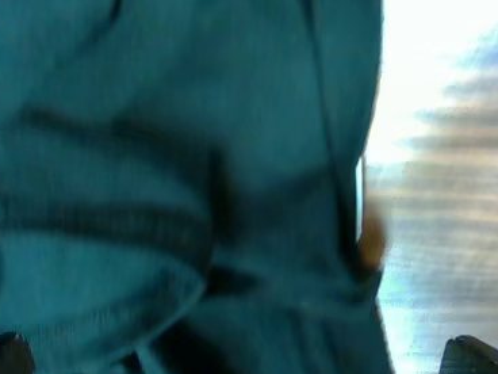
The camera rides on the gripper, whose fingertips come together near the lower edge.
**Compute the up-down displacement of the fabric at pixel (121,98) from the gripper's pointing axis in the gripper's own frame. Answer in centimeters.**
up by 4

**How far is it, along the gripper's heading, from the fingertips to the fabric, in centimeters? Just the number.**
9

**My fingers vs the fabric: how far apart, left to right, in centimeters?**
left by 4

